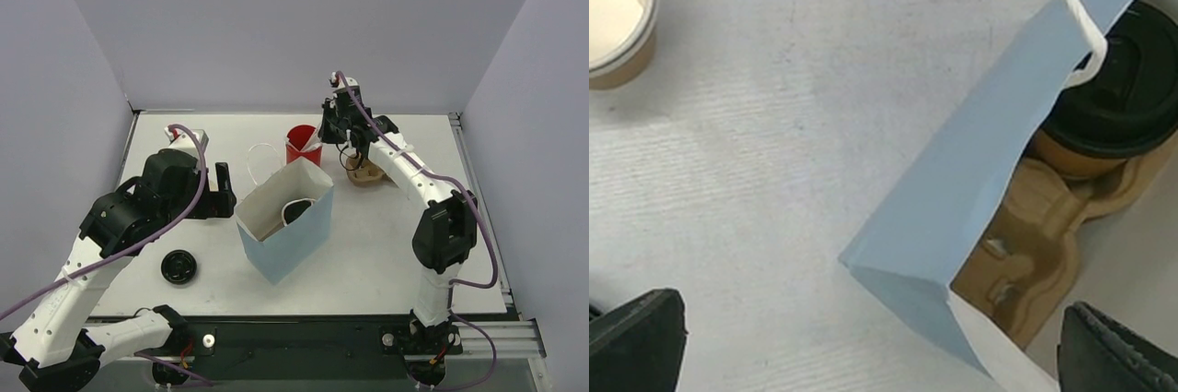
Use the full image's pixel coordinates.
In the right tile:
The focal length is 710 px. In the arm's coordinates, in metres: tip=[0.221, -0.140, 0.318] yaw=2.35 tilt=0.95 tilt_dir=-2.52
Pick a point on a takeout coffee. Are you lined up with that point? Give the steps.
Takeout coffee: at (1123, 80)
Spot straight below the gripper: (785, 278)
Gap right in the image ≈ 0.157 m
Gap up in the image ≈ 0.102 m
Image right, in the arm's axes = (cos(yaw), sin(yaw)) = (cos(2.35), sin(2.35)) = (-0.703, 0.711)
Image up, in the arm's axes = (-sin(yaw), cos(yaw)) = (-0.711, -0.703)
Move = gap right × image right + gap up × image up = 0.157 × (-0.703, 0.711) + 0.102 × (-0.711, -0.703) = (-0.183, 0.040) m
New position = tip + move = (0.221, -0.140) + (-0.183, 0.040) = (0.038, -0.100) m
Distance to move = √((-0.183)² + 0.040²) = 0.187 m
Lined up (within 0.02 m)? 0.187 ≥ 0.02, so no
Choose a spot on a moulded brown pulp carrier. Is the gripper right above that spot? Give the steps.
Moulded brown pulp carrier: at (1032, 250)
Spot straight below the gripper: (785, 278)
Gap right in the image ≈ 0.146 m
Gap up in the image ≈ 0.019 m
Image right, in the arm's axes = (cos(yaw), sin(yaw)) = (cos(2.35), sin(2.35)) = (-0.703, 0.711)
Image up, in the arm's axes = (-sin(yaw), cos(yaw)) = (-0.711, -0.703)
Move = gap right × image right + gap up × image up = 0.146 × (-0.703, 0.711) + 0.019 × (-0.711, -0.703) = (-0.116, 0.090) m
New position = tip + move = (0.221, -0.140) + (-0.116, 0.090) = (0.105, -0.050) m
Distance to move = √((-0.116)² + 0.090²) = 0.147 m
Lined up (within 0.02 m)? 0.147 ≥ 0.02, so no
